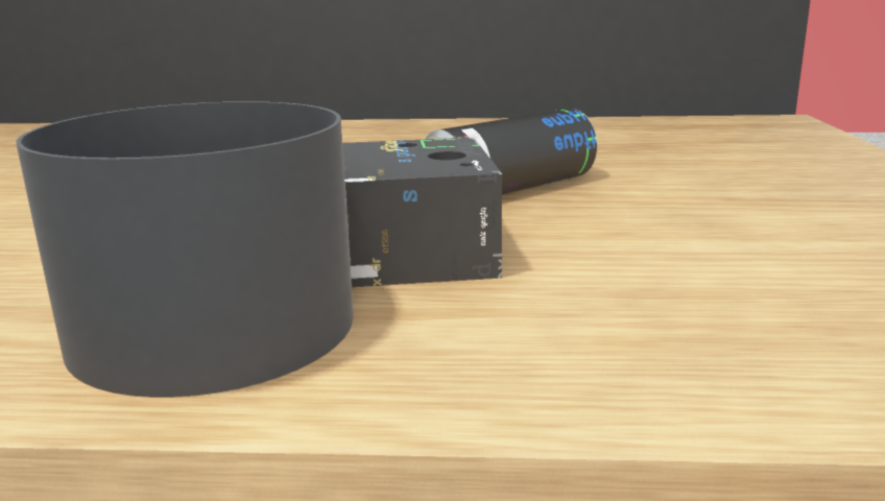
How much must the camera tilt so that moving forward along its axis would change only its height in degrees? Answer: 70
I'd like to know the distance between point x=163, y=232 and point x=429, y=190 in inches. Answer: 5.7
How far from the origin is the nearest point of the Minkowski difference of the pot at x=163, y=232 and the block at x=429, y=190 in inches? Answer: 0.2
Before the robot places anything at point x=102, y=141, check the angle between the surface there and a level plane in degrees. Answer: 90
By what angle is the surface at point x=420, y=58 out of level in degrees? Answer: 90
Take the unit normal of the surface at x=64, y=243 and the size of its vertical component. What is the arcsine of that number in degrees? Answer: 0
